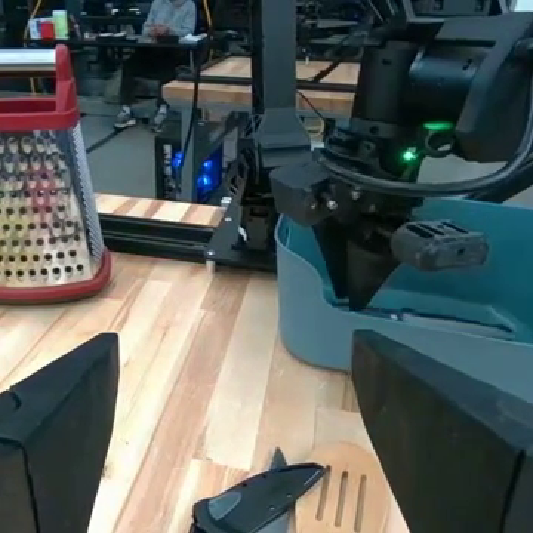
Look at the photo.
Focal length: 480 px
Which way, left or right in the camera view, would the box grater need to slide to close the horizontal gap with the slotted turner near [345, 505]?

Right.

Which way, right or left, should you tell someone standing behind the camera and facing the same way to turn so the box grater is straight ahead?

Left.

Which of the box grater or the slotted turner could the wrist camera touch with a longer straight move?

The box grater.

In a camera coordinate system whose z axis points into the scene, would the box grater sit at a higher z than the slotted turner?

Yes.

